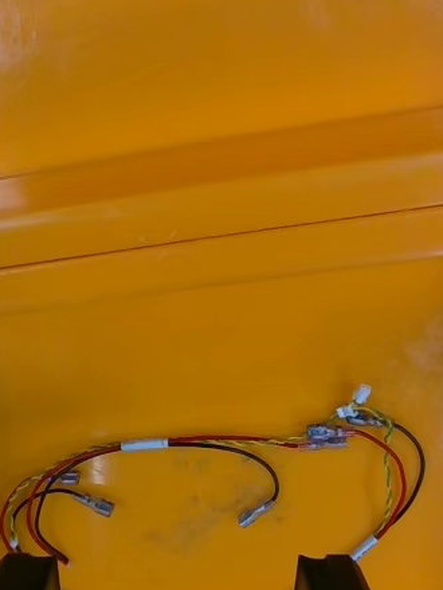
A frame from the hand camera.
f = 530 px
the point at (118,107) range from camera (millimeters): 199
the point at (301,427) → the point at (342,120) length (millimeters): 137
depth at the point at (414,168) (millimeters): 147
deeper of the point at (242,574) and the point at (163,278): point at (242,574)
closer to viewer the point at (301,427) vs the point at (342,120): point at (342,120)
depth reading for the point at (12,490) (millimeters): 265
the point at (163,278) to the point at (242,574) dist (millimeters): 209
